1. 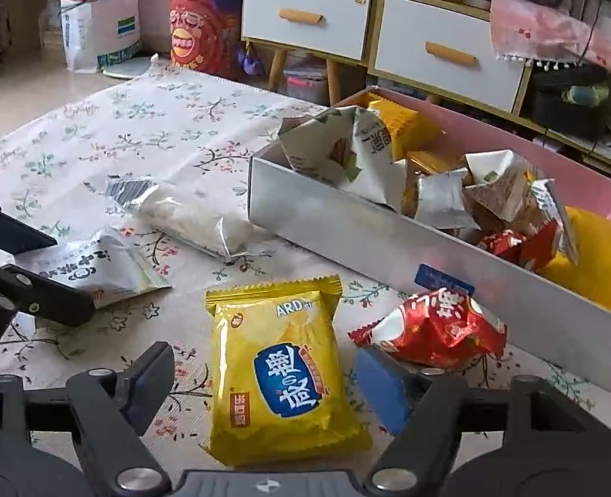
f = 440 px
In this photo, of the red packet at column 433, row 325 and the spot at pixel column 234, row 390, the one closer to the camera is the spot at pixel column 234, row 390.
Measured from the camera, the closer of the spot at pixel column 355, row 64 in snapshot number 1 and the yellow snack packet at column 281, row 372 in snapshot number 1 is the yellow snack packet at column 281, row 372 in snapshot number 1.
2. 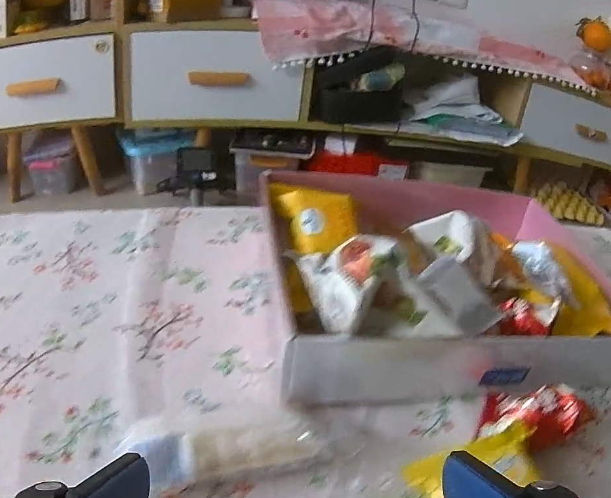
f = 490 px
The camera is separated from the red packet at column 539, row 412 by 21.1 cm.
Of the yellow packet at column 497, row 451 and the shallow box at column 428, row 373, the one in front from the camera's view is the yellow packet.
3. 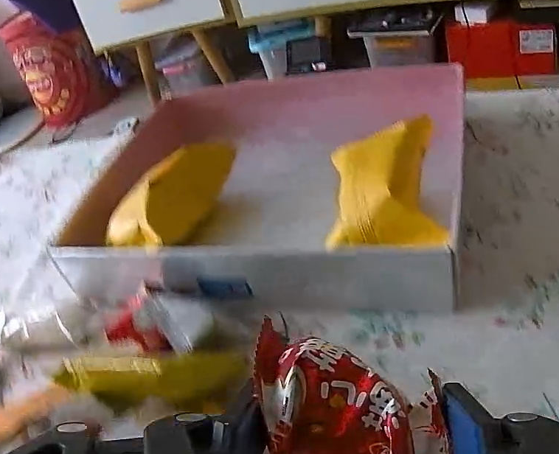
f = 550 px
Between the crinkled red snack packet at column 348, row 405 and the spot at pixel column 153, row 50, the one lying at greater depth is the spot at pixel column 153, row 50.
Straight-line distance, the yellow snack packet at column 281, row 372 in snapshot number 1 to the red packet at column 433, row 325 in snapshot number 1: 7.2 cm.
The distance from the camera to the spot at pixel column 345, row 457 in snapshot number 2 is 22.1 cm.
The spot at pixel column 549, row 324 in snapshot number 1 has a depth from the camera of 19.2 cm.
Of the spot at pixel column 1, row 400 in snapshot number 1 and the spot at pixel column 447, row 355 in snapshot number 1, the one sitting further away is the spot at pixel column 447, row 355 in snapshot number 1.
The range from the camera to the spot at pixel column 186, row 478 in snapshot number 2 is 18.5 cm.
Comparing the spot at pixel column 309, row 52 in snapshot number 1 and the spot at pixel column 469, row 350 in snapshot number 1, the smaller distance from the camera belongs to the spot at pixel column 469, row 350 in snapshot number 1.
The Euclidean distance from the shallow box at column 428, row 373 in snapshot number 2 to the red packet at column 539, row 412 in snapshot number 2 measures 6.2 cm.
